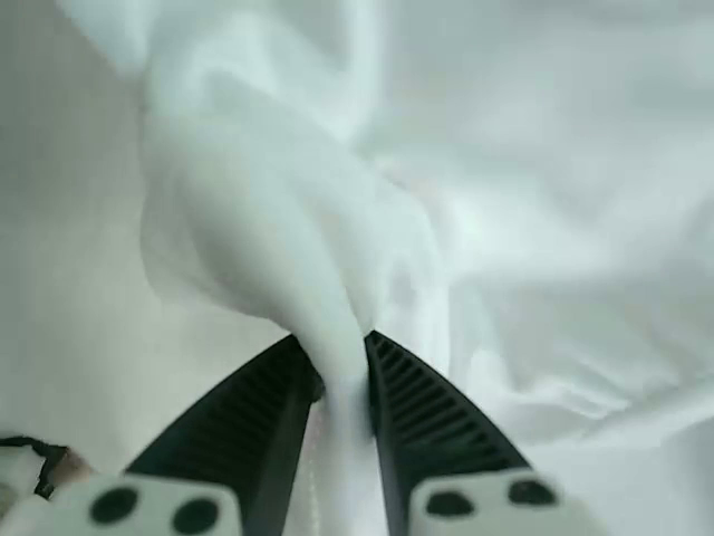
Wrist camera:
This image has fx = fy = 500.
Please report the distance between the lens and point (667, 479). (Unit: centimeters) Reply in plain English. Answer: The z-distance from the camera to point (667, 479) is 18.8 centimeters.
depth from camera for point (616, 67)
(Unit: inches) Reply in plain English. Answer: Looking through the camera, point (616, 67) is about 4.9 inches away.
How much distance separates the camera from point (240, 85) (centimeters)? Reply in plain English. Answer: Relative to the camera, point (240, 85) sits at a depth of 12.7 centimeters.
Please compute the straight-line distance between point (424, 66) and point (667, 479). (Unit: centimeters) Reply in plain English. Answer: The distance of point (424, 66) from point (667, 479) is about 17.4 centimeters.
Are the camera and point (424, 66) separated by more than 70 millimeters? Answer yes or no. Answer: yes
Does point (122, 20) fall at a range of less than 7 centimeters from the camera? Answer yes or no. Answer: no
